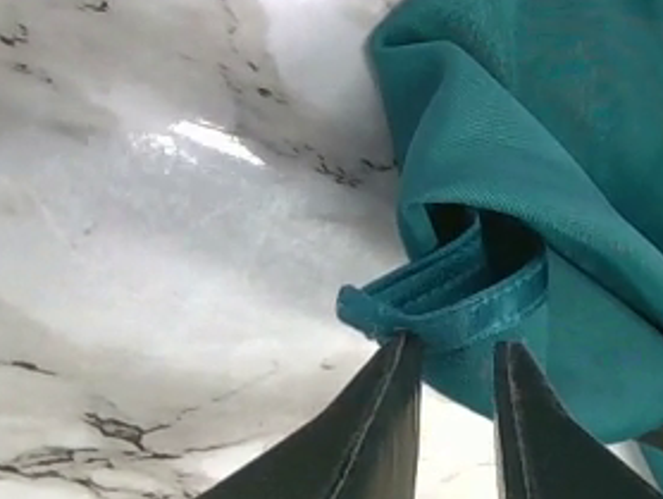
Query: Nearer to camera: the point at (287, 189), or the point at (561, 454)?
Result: From the camera's viewpoint, the closer of the point at (287, 189) and the point at (561, 454) is the point at (561, 454).
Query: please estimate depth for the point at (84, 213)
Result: Seen from the camera, the point at (84, 213) lies at a depth of 18.2 cm.
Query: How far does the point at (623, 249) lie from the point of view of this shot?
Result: The estimated depth of the point at (623, 249) from the camera is 18.4 cm.
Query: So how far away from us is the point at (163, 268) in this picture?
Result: The camera is separated from the point at (163, 268) by 19.4 cm.
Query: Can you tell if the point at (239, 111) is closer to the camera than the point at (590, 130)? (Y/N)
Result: Y.
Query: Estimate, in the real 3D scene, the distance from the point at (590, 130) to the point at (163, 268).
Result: The vector from the point at (590, 130) to the point at (163, 268) has a length of 9.9 cm.
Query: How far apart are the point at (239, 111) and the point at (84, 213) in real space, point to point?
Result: As the crow flies, the point at (239, 111) to the point at (84, 213) is 3.4 cm.
